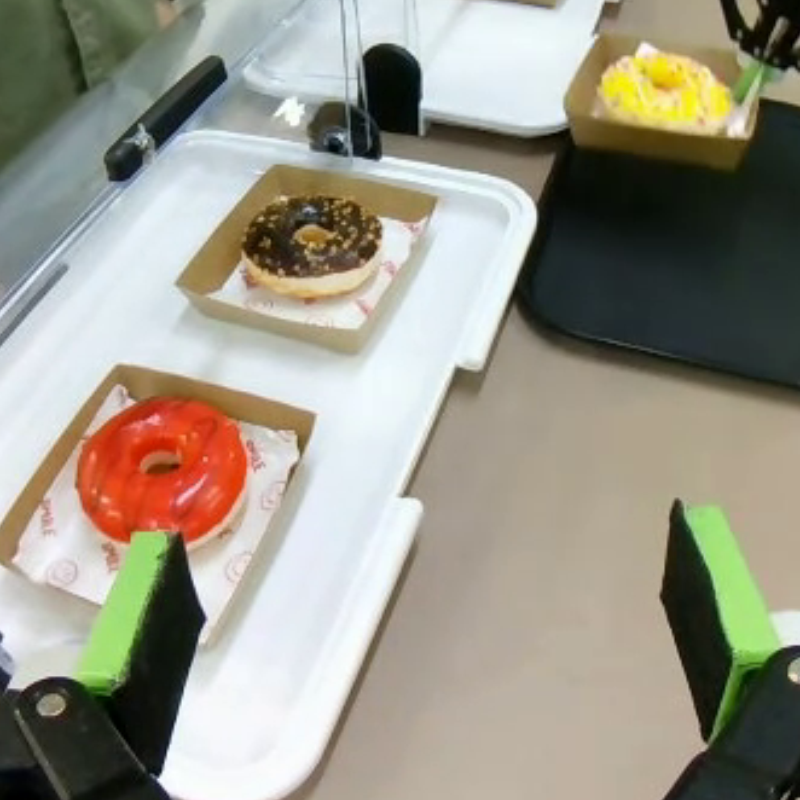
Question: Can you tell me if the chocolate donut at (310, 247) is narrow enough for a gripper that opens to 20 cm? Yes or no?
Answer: Yes.

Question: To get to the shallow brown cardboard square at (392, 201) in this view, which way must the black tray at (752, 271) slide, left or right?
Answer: Left.

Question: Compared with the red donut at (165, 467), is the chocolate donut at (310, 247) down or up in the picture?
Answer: Up.

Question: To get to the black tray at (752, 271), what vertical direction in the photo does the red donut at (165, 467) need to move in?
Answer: Up.

